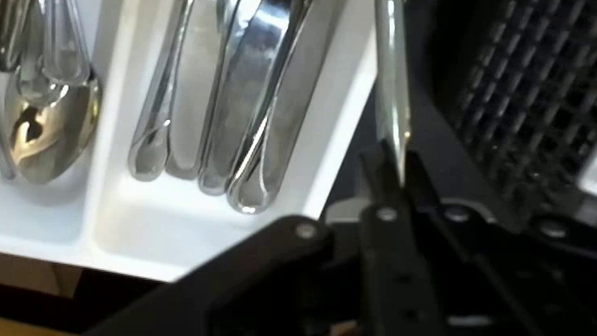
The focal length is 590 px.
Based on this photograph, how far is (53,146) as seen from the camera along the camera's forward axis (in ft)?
0.87

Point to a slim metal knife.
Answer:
[390,10]

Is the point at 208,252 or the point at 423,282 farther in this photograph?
the point at 208,252

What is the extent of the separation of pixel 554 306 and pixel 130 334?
0.213 ft

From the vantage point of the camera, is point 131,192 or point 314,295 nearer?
point 314,295

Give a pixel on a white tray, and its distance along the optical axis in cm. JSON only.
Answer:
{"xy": [147, 241], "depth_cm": 28.3}

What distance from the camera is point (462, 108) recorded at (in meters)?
0.28

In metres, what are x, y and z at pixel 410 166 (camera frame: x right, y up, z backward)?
(0.030, 0.001, -0.156)

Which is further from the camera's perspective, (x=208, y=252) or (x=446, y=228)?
(x=208, y=252)

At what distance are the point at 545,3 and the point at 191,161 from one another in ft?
0.56

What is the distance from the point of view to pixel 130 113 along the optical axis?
0.837ft

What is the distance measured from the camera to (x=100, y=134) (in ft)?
0.80

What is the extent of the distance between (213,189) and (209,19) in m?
0.09

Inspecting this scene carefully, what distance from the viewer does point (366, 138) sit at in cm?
29.7

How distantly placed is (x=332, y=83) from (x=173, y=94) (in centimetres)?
7.3

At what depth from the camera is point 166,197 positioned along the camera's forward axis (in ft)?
0.97

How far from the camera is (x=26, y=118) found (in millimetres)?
259

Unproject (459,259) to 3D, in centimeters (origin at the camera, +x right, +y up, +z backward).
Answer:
(3.1, -1.8, -11.4)

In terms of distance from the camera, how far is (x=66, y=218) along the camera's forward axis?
273 mm
